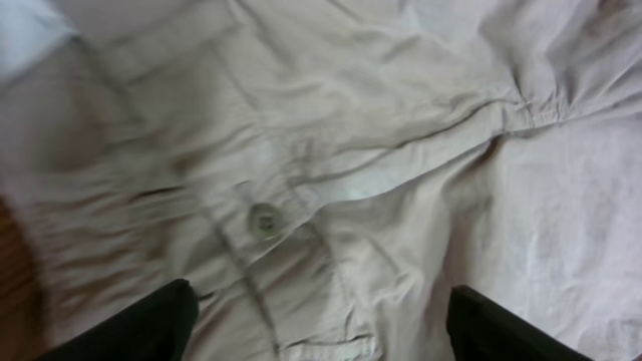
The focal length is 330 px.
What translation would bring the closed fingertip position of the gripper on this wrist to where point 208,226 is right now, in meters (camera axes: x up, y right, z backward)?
(0.012, -0.054, -0.063)

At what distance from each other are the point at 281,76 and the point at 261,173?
0.156ft

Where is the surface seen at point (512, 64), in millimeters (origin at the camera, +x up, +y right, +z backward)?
(72, 118, -201)

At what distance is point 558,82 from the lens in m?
0.22

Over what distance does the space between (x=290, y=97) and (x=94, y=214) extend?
0.330ft

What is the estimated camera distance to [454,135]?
19.8 cm

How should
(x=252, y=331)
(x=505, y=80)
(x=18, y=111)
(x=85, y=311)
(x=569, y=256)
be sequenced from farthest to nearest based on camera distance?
(x=569, y=256) > (x=505, y=80) > (x=252, y=331) > (x=85, y=311) > (x=18, y=111)

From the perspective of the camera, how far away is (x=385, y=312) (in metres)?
0.21

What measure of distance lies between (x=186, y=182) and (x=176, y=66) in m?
0.05

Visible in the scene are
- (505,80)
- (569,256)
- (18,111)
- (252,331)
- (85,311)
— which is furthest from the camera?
(569,256)

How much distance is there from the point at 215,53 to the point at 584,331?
1.128 feet

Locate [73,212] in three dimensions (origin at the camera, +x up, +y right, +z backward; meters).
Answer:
(-0.013, -0.105, -0.136)

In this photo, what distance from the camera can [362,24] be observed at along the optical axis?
0.16m

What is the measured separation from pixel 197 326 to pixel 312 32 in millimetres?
159

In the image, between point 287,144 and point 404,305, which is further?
point 404,305

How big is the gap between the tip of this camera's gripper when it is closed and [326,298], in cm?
10.5

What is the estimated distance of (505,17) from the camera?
190mm

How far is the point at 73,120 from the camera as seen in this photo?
128 millimetres

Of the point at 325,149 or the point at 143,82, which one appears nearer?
the point at 143,82

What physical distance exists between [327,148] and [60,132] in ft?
0.38

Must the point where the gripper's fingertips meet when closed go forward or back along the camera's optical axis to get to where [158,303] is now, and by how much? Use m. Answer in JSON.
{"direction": "back", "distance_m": 0.019}

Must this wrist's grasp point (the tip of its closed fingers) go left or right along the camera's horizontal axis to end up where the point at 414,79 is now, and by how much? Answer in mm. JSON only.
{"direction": "right", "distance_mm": 52}

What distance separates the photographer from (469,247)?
0.21 m

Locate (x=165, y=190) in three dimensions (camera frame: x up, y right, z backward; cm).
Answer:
(-0.4, -7.1, -14.7)

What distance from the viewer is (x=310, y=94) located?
6.30 inches

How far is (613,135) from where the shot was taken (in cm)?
25.6
